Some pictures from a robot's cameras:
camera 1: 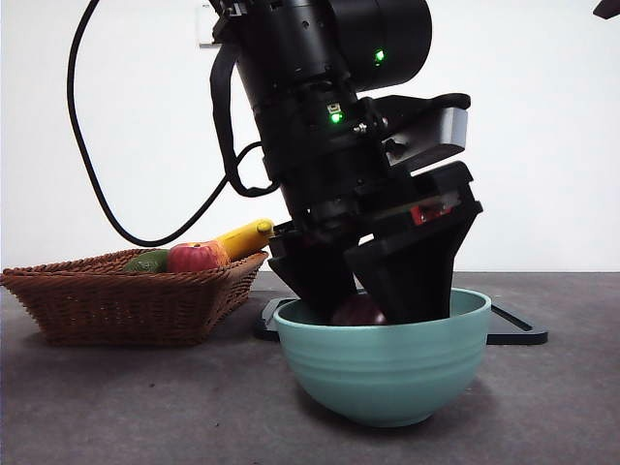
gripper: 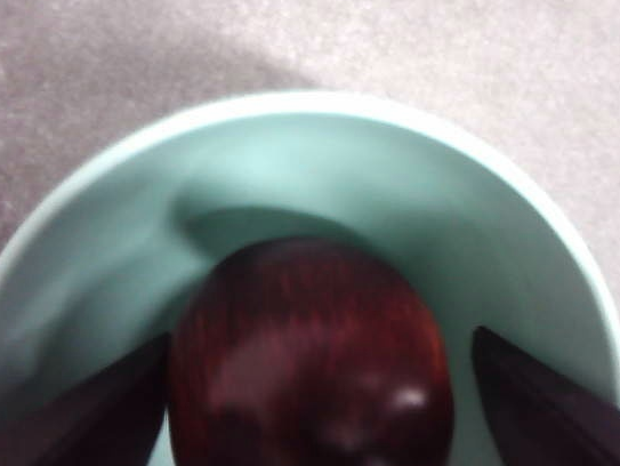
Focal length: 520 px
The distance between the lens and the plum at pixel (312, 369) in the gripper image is 8.8 centimetres.
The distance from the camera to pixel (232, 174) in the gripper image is 12.5 centimetres.
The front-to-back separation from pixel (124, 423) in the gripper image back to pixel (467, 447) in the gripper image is 2.8 centimetres.
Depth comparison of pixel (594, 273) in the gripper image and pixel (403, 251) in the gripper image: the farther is pixel (403, 251) in the gripper image.
